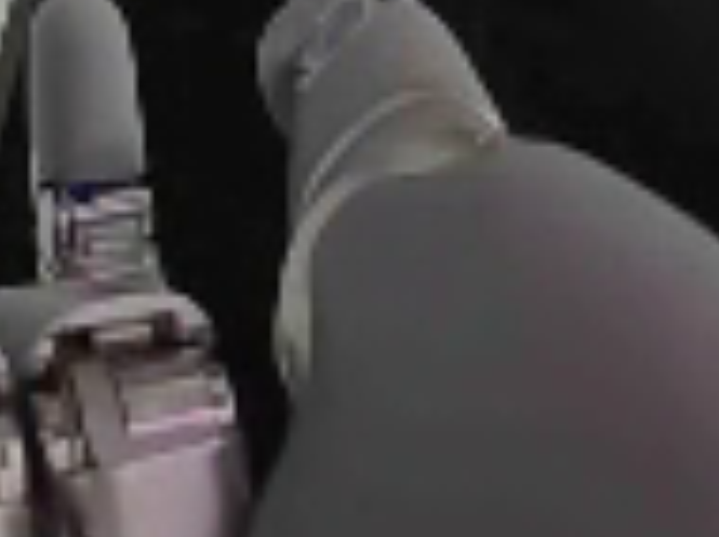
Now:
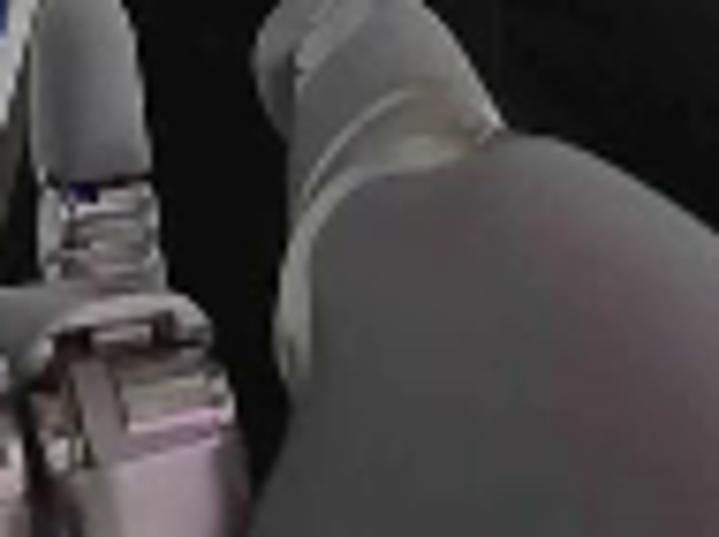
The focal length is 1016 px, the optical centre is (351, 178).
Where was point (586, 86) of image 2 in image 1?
[575, 79]
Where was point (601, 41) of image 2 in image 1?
[585, 29]
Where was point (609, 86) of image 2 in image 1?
[597, 79]
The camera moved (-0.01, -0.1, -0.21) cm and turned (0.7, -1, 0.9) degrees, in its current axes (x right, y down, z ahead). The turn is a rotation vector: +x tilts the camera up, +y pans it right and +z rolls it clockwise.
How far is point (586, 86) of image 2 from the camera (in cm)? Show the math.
Same point in image 1: (575, 79)
Lens distortion: too large to triangulate
Depth by eye ~ 105.3 cm
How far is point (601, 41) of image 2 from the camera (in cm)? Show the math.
Same point in image 1: (585, 29)
Lens distortion: too large to triangulate
Depth by eye ~ 108.5 cm
